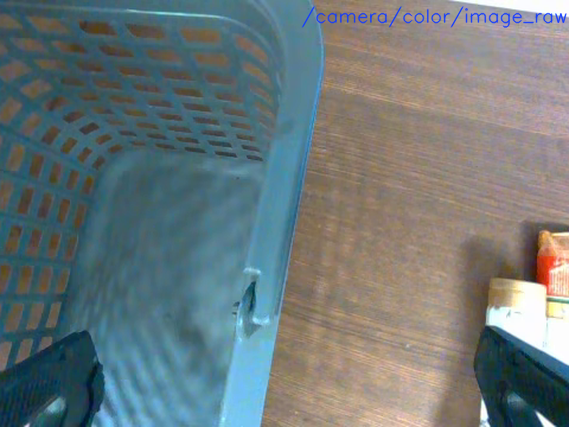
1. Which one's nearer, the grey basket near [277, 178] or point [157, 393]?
The grey basket near [277, 178].
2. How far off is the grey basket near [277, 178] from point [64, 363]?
3.6 inches.
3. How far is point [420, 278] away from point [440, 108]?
7.8 inches.
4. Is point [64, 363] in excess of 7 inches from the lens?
No.
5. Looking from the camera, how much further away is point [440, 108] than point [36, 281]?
2.8 inches.
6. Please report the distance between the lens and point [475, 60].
17.6 inches.
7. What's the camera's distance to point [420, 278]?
16.1 inches.
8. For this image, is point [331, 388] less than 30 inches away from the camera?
Yes.
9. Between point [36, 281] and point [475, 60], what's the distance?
21.0 inches.
